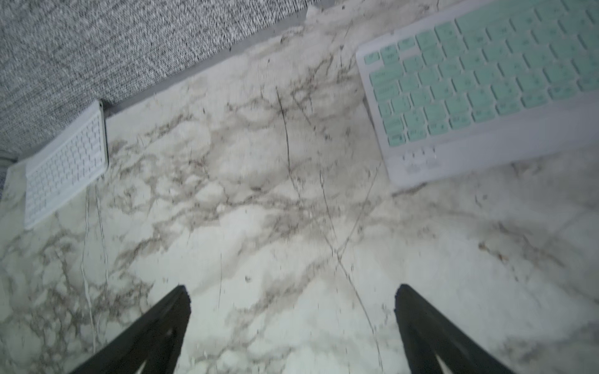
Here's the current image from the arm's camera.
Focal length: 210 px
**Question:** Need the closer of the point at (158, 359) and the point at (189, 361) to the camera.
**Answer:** point at (158, 359)

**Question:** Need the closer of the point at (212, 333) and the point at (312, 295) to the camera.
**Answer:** point at (312, 295)

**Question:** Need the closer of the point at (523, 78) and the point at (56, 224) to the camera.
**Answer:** point at (523, 78)

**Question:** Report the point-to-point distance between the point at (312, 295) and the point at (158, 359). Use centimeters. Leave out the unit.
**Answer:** 14.6

